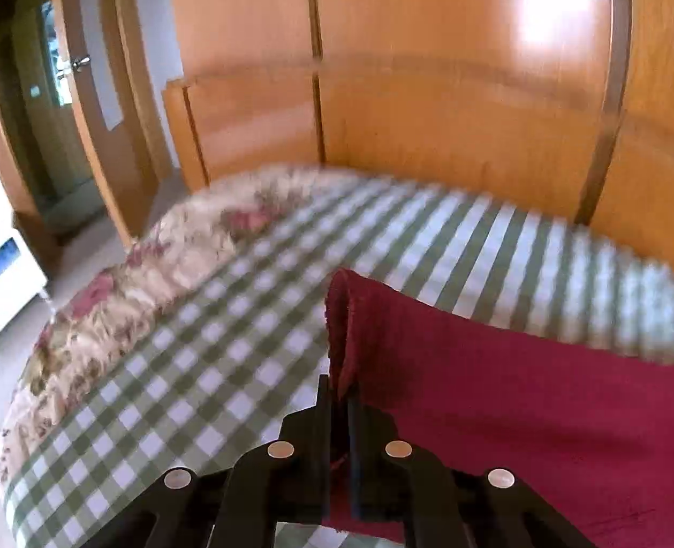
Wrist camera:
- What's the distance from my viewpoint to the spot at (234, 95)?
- The depth is 0.416 m.
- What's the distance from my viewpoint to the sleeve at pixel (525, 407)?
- The depth is 0.145 m.
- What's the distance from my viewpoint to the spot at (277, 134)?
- The depth is 0.423 m.
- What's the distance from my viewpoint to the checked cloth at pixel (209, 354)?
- The depth is 0.214 m.
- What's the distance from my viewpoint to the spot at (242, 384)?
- The depth is 0.196 m.
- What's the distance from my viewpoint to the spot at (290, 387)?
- The depth is 0.193 m.
